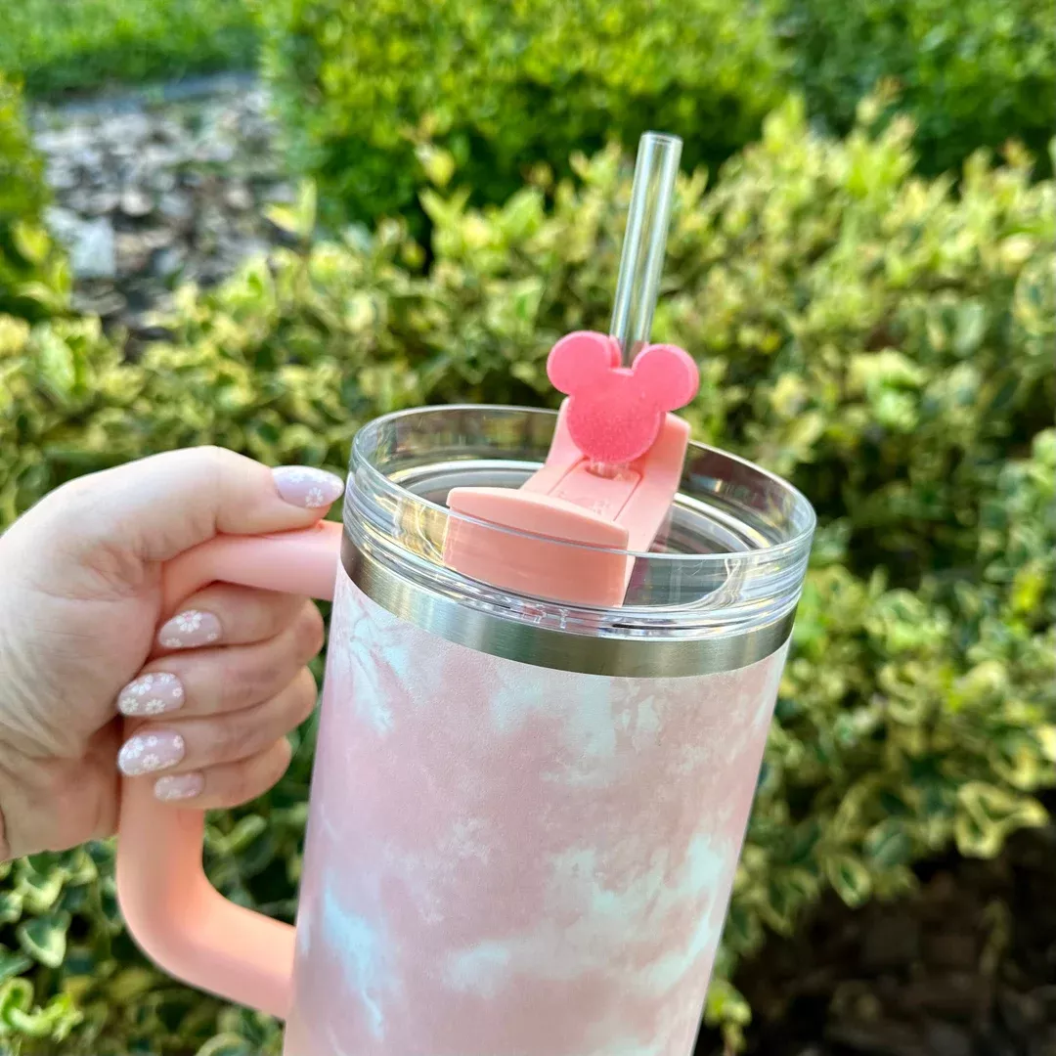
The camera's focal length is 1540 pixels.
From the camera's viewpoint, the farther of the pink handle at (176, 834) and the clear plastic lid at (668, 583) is the pink handle.
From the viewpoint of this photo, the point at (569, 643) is twenty-nine centimetres away.
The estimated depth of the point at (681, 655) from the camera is thirty centimetres.
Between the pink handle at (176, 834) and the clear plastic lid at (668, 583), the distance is fifteen centimetres.
